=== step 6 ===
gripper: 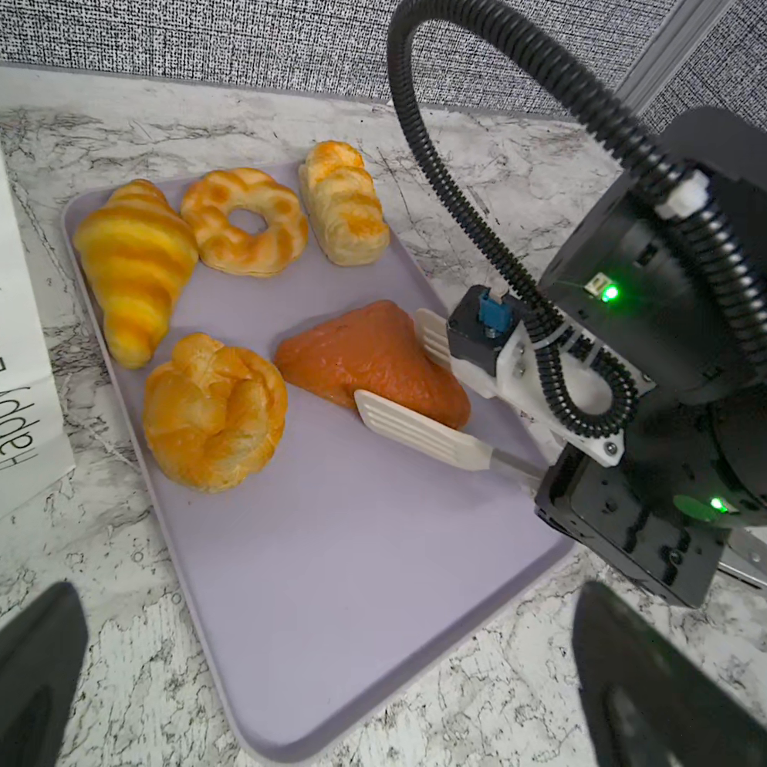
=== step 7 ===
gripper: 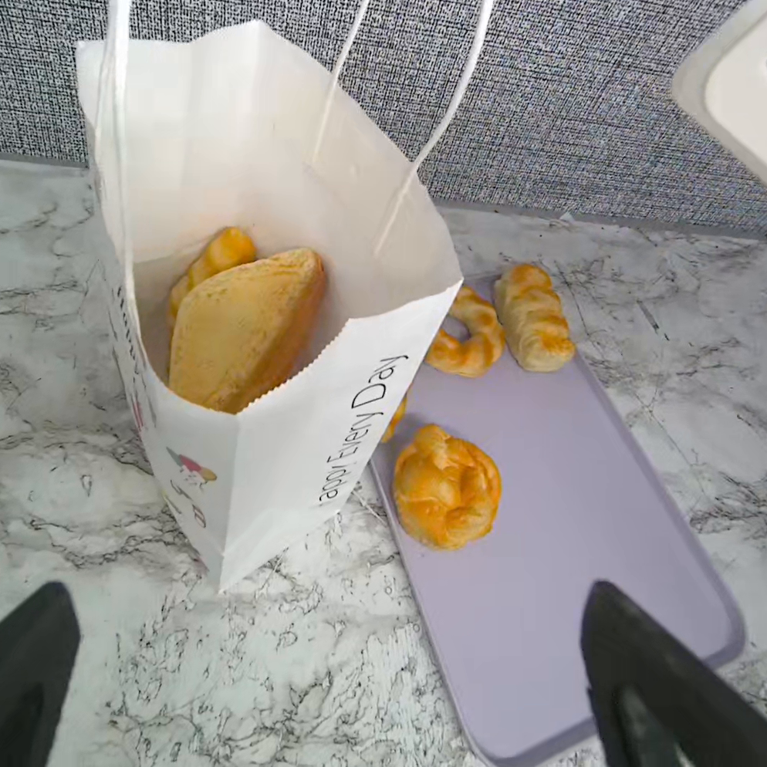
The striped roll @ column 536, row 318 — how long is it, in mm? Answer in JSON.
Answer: {"result_mm": 113}
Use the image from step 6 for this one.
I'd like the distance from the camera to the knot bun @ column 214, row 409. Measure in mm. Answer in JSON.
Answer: {"result_mm": 298}
